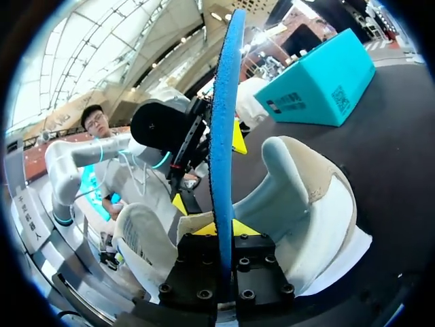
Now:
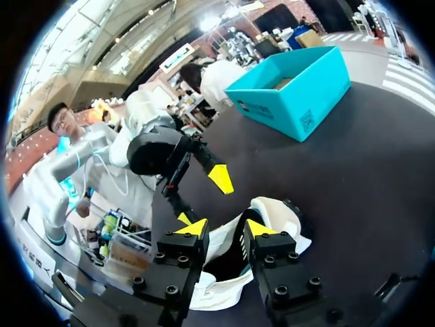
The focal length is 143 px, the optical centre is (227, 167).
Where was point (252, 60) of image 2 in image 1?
hidden
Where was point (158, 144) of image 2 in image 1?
[163, 106]
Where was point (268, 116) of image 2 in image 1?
[299, 106]
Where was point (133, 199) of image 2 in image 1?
[155, 208]
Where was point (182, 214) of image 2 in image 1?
[177, 196]
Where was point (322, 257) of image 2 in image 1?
[391, 265]
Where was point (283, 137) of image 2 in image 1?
[318, 127]
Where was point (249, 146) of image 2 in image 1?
hidden
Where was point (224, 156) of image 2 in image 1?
[254, 159]
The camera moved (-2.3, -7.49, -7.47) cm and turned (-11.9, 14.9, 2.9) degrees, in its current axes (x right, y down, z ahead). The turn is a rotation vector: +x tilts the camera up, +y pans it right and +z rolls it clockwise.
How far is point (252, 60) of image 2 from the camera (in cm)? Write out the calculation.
Same point in image 1: hidden, so can't triangulate
Depth by eye ≈ 341.8 cm
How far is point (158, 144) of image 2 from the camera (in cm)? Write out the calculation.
Same point in image 1: (163, 106)
Lens distortion: too large to triangulate
Depth by eye ≈ 19.4 cm
